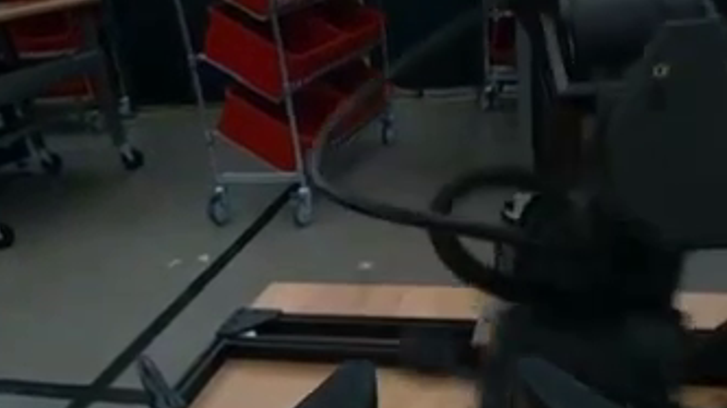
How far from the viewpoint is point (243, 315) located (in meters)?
0.848

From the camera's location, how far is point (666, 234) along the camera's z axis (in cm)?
22.7

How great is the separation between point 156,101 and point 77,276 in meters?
2.627

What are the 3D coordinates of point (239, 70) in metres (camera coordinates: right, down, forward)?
(-0.520, -0.554, 3.051)

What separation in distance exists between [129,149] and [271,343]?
376.9cm

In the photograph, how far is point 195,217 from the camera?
11.083ft

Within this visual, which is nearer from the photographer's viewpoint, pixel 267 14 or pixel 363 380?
pixel 363 380

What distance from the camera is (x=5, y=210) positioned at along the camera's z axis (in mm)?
3817

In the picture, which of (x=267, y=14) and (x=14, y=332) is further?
(x=267, y=14)

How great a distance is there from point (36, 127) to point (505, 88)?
110.93 inches

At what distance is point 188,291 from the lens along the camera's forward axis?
267.6 centimetres

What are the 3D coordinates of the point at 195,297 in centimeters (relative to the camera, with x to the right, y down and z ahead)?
(-61.6, 34.7, 260.0)

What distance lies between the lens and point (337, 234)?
2.970 m

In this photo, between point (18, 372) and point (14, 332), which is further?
point (14, 332)

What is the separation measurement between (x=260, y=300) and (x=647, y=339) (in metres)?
0.716

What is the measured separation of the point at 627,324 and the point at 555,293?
29mm

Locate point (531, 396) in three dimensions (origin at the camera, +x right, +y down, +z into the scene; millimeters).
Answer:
(23, 26, 94)

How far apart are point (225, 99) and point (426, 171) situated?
1005mm

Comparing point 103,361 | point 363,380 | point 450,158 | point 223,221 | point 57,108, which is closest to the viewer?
point 363,380

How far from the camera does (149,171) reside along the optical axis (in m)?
4.117

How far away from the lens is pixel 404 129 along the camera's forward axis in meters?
4.198

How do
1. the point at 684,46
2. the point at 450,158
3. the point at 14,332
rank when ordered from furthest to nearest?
the point at 450,158 > the point at 14,332 > the point at 684,46

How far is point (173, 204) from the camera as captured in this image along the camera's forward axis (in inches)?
140.70
